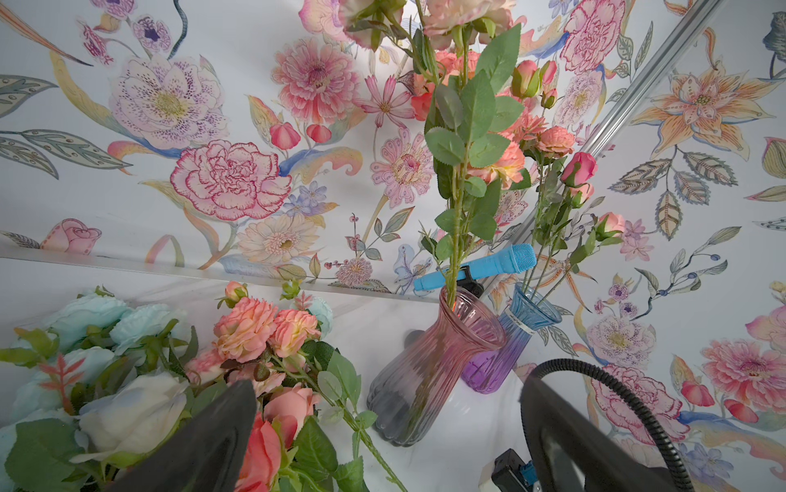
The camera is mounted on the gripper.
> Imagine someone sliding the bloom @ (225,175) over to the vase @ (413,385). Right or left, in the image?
right
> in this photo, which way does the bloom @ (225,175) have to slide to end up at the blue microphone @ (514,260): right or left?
right
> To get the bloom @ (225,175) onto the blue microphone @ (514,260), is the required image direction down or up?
down
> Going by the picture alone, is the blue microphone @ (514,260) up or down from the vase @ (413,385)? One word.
up
